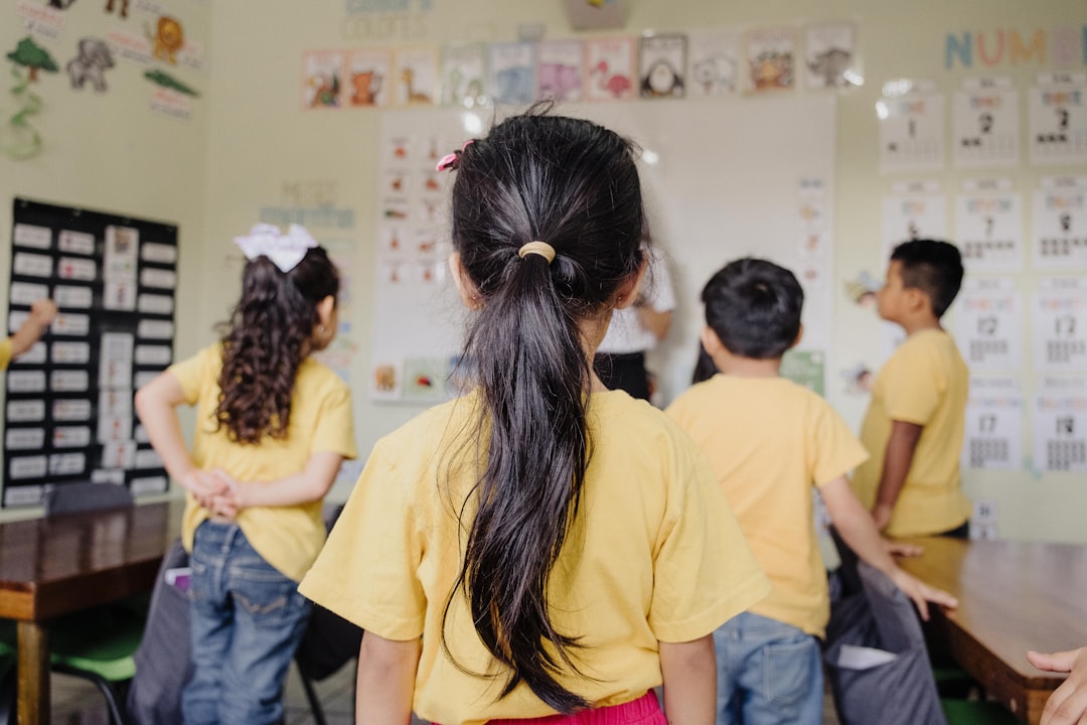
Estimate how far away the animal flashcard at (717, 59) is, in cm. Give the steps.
Edge pixels: (714, 30), (714, 95)
True size ≈ 26.1 cm
Apparent size = 95 - 30 = 65 px
Focal length ≈ 820 px
Depth = focal length · true size / apparent size = 820 · 26.1 / 65 = 329.3 cm
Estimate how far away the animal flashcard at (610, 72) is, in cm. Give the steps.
Edge pixels: (611, 36), (611, 99)
True size ≈ 26.0 cm
Apparent size = 99 - 36 = 63 px
Depth = focal length · true size / apparent size = 820 · 26.0 / 63 = 338.4 cm
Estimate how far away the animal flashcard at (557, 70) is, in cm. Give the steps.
Edge pixels: (560, 40), (560, 101)
True size ≈ 25.5 cm
Apparent size = 101 - 40 = 61 px
Depth = focal length · true size / apparent size = 820 · 25.5 / 61 = 342.8 cm
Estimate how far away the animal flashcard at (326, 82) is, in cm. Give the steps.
Edge pixels: (323, 50), (323, 108)
True size ≈ 26.0 cm
Apparent size = 108 - 50 = 58 px
Depth = focal length · true size / apparent size = 820 · 26.0 / 58 = 367.6 cm
